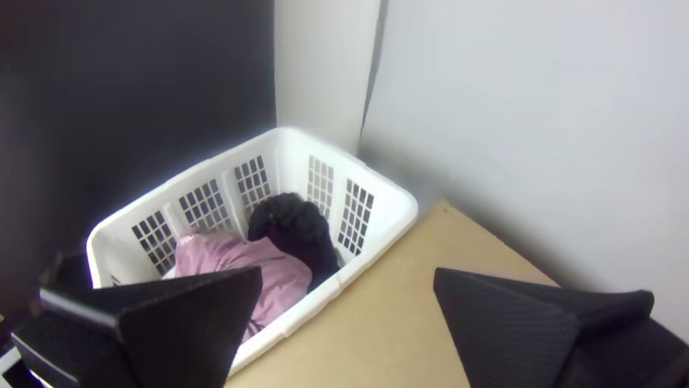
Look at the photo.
* **true distance the surface at 360,338 to the surface at 288,94:** 111.7 centimeters
* **nearer the camera, the surface at 360,338 or the surface at 347,240:** the surface at 360,338
* **which nearer the surface at 579,271 vs the surface at 359,13:** the surface at 579,271
